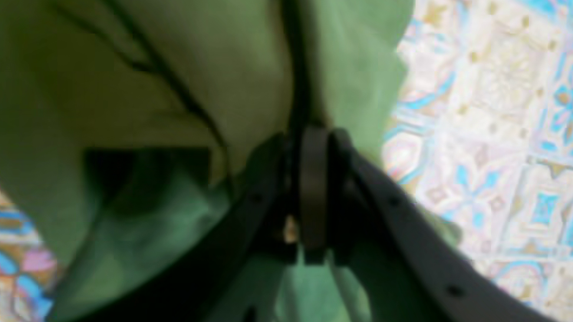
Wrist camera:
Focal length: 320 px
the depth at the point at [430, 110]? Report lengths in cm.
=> 19.6 cm or so.
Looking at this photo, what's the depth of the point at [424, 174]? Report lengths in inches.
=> I'd say 8.0 in.
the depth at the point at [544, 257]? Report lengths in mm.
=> 261 mm from the camera.
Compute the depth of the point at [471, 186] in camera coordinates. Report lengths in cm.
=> The camera is 21.8 cm from the point at [471, 186].
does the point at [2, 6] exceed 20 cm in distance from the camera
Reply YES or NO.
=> NO
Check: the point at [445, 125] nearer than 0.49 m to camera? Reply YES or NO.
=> YES
